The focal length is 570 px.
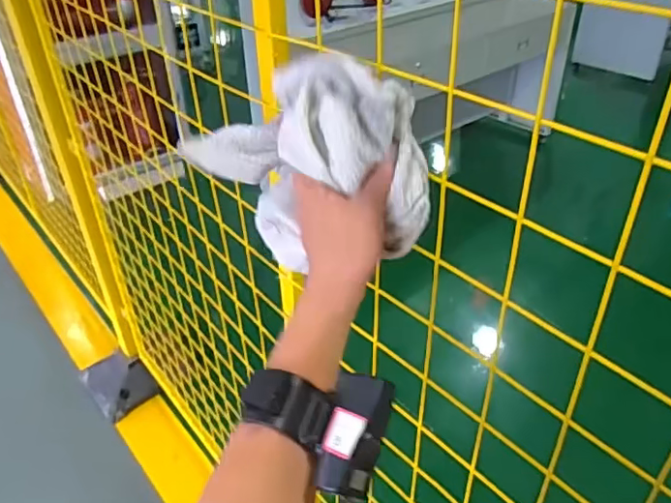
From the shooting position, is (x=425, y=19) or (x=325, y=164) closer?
(x=325, y=164)

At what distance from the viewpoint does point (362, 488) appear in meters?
0.330

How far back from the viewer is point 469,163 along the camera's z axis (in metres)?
2.762

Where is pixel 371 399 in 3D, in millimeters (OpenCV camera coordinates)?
(21, 87, 338)

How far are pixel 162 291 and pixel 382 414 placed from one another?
0.994 m

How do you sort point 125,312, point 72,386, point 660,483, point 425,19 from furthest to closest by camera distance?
1. point 425,19
2. point 72,386
3. point 125,312
4. point 660,483

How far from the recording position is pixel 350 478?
0.329m

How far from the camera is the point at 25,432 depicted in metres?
1.769

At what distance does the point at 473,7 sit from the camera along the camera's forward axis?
2648 millimetres

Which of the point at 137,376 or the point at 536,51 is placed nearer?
the point at 137,376

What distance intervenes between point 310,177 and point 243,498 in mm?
215

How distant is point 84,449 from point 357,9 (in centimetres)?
192.3

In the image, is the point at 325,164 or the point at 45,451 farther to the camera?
the point at 45,451

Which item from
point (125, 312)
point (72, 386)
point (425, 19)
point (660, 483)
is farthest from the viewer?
point (425, 19)

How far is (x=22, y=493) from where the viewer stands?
167.8 cm

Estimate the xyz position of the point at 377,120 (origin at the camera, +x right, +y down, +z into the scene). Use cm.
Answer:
(2.9, -9.0, 39.5)

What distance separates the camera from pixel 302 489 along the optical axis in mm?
343

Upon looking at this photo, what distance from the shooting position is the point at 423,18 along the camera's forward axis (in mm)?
2594

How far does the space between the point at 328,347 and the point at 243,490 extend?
0.102m

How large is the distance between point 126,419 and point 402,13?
6.616ft

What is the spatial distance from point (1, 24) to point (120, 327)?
47.22 inches

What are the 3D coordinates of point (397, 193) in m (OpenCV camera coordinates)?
(0.045, -0.042, 0.417)

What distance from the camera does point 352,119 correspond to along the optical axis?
0.389m
